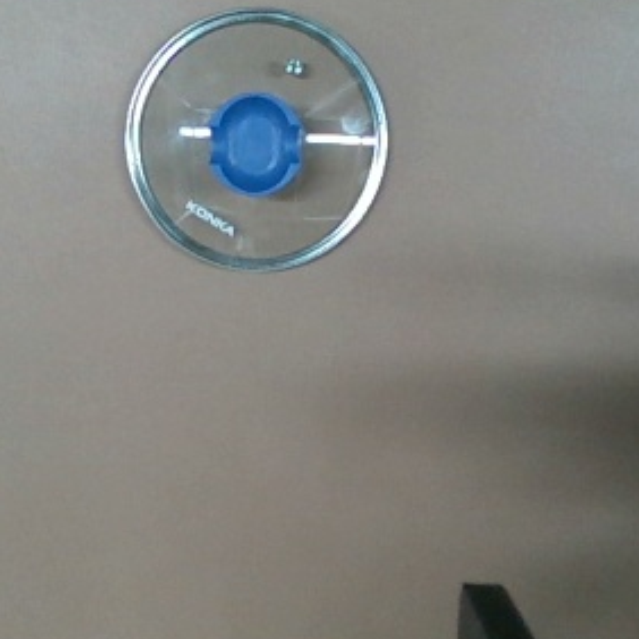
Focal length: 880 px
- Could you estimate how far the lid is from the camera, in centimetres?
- Approximately 52.8 cm.
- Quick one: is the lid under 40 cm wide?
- Yes
